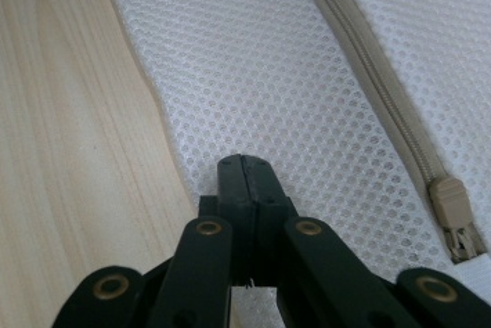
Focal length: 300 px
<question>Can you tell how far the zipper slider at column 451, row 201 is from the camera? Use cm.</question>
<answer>10.4 cm</answer>
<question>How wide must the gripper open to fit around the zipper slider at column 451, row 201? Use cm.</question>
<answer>1.2 cm</answer>
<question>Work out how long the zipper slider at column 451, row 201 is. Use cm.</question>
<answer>2.9 cm</answer>
